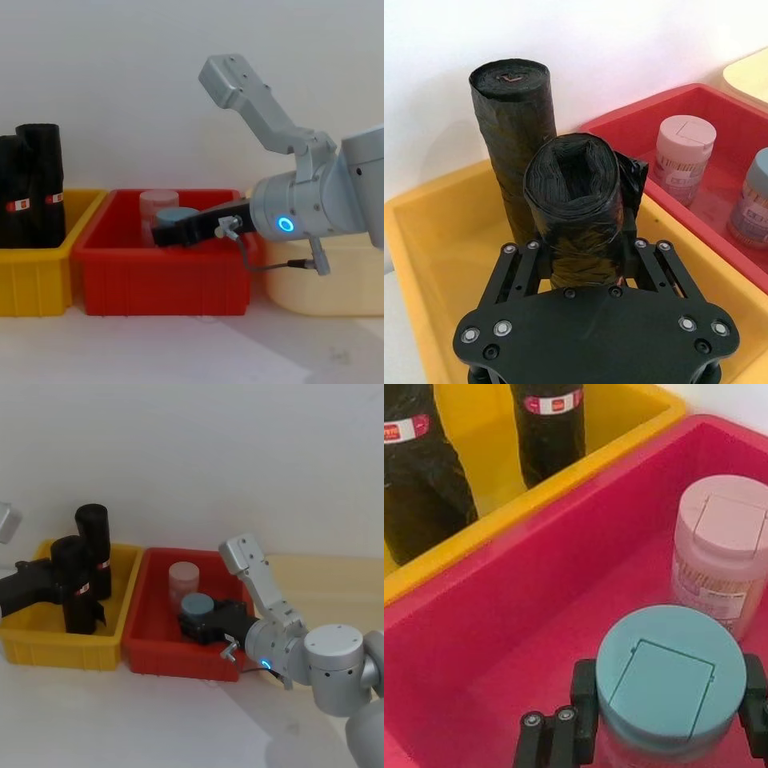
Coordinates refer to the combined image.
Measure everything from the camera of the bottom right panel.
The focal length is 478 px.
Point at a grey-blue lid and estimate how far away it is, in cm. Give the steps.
Location: (666, 677)
Opposite edges: (595, 680), (745, 680)
Size in the image = 745 − 595 = 150 px
Real size ≈ 4.7 cm
Depth = focal length × real size ÷ size in the image = 478 × 4.7 ÷ 150 = 15.0 cm
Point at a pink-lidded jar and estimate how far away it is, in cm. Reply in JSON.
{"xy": [732, 539], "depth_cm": 19.8}
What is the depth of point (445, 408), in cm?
34.9
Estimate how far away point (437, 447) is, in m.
0.230
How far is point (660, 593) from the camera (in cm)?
27.7
